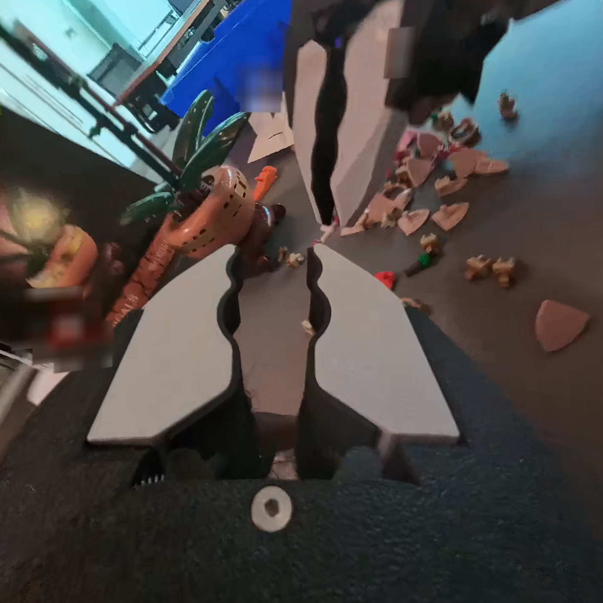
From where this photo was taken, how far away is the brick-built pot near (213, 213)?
0.233 metres
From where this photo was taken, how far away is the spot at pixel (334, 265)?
0.112 metres
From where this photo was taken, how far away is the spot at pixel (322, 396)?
0.073 metres
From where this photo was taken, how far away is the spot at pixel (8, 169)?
0.273 metres
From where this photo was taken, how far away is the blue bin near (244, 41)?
0.392 metres
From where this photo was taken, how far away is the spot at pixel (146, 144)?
0.219 metres
